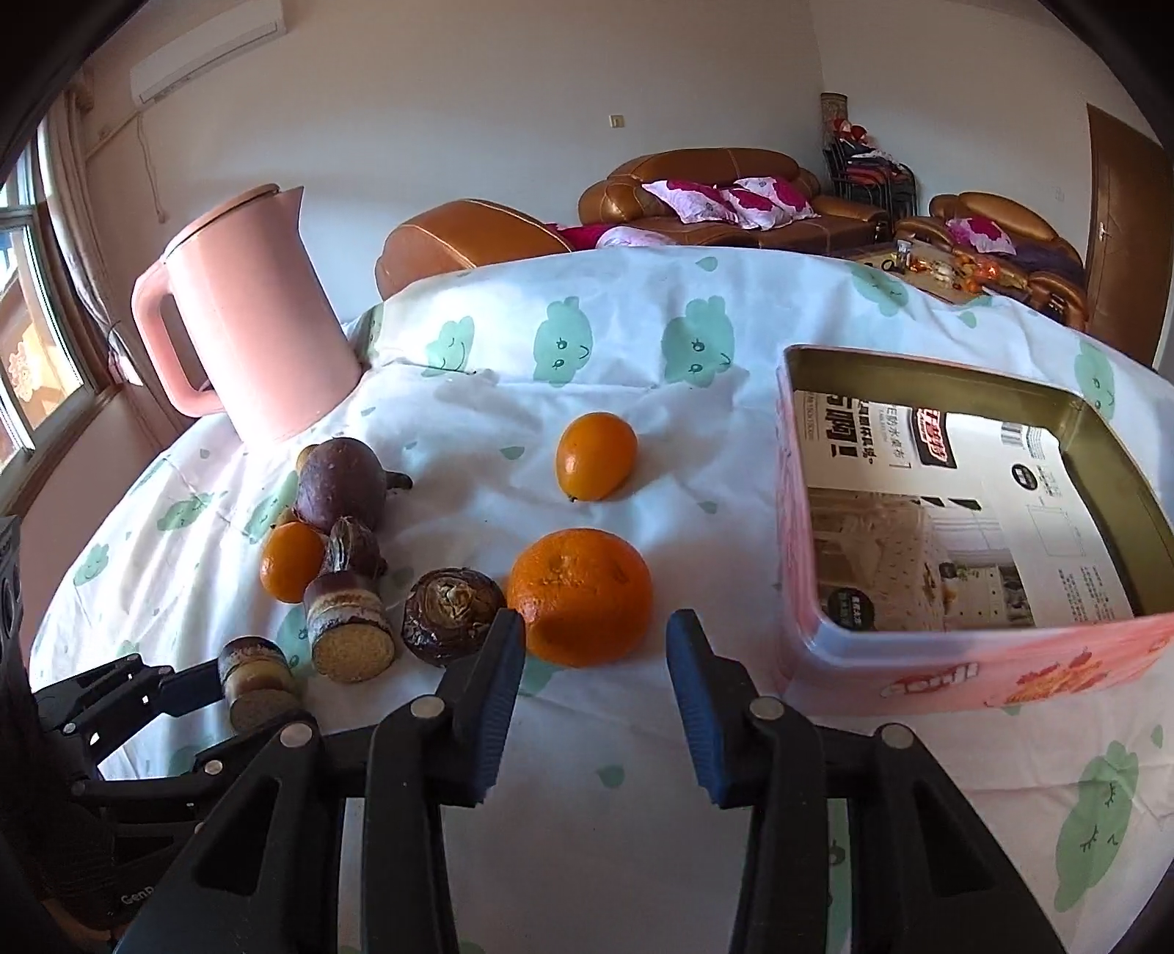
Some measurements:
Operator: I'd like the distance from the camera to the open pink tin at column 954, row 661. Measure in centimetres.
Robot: 8.3cm.
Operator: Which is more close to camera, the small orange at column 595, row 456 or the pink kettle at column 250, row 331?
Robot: The small orange.
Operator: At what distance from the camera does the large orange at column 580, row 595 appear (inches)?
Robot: 5.1in.
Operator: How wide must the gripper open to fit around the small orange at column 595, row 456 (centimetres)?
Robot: 3.5cm.
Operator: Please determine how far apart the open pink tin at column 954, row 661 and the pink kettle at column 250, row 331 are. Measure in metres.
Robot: 0.444m.
